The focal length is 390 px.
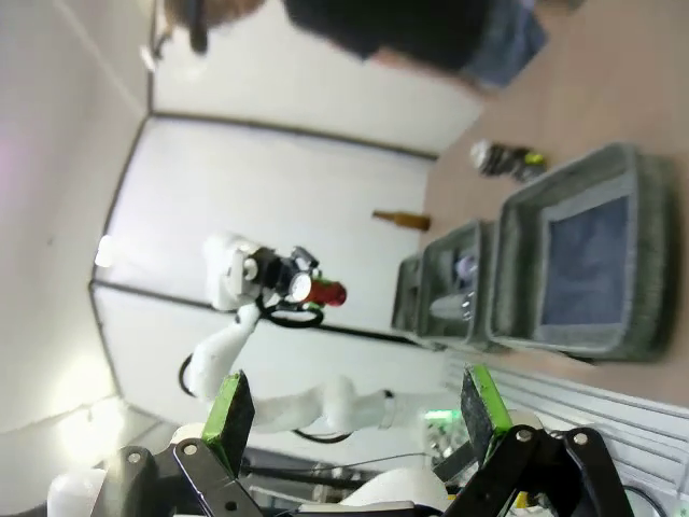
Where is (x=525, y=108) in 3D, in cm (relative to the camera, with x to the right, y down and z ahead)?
(36.0, -31.5, 68.5)

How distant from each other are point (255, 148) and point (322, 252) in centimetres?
58.9

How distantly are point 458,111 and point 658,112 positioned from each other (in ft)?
5.254

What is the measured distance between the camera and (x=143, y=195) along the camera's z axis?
1.644 m

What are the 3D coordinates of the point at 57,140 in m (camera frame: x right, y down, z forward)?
(-1.372, -0.602, 1.459)

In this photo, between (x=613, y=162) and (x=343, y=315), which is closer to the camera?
(x=613, y=162)

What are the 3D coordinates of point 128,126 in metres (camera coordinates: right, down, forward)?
(-1.292, -0.837, 2.008)

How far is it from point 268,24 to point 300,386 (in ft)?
5.166

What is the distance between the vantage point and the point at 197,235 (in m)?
1.645

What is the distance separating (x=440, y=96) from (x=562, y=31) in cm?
125.2

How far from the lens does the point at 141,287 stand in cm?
159.7

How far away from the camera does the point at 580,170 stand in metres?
0.417

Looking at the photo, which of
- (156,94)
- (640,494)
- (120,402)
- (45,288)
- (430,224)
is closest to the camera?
(640,494)

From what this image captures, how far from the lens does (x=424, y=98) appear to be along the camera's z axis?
5.720 feet

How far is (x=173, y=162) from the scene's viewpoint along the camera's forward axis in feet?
5.535

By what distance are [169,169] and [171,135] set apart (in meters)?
0.192

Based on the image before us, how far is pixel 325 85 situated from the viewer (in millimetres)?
1701

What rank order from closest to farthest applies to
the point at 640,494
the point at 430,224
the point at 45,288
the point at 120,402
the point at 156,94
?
1. the point at 640,494
2. the point at 430,224
3. the point at 45,288
4. the point at 156,94
5. the point at 120,402

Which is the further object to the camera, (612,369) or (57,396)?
(57,396)

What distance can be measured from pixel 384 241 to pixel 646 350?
4.601ft

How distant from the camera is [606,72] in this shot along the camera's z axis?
429mm

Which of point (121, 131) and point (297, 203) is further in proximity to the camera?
point (121, 131)

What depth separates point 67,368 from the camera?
1785 mm
